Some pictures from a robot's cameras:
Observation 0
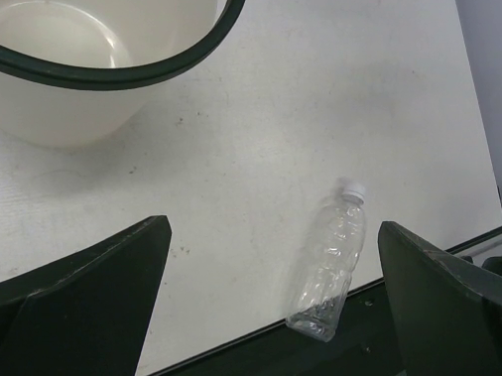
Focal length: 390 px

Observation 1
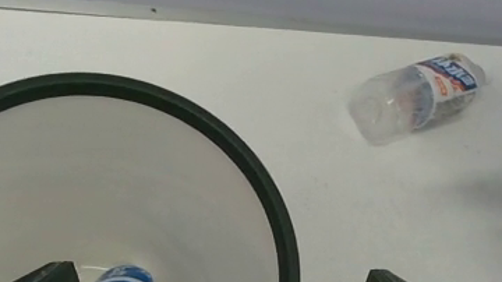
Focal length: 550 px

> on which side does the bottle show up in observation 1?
right
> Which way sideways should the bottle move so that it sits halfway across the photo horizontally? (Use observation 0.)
left
